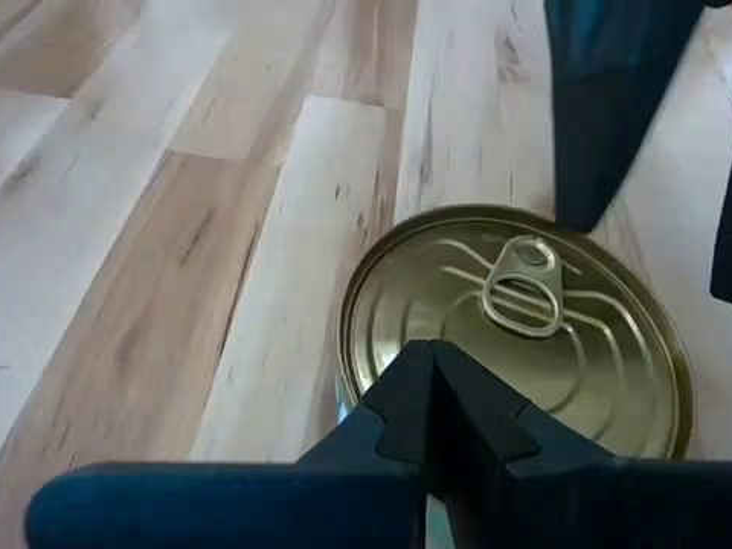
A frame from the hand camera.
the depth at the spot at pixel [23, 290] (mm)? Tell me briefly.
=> That's 147 mm.
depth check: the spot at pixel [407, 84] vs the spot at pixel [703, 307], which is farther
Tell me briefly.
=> The spot at pixel [407, 84] sits farther back.
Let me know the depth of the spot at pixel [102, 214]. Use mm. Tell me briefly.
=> Close to 167 mm.
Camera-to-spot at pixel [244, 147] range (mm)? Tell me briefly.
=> 193 mm from the camera.
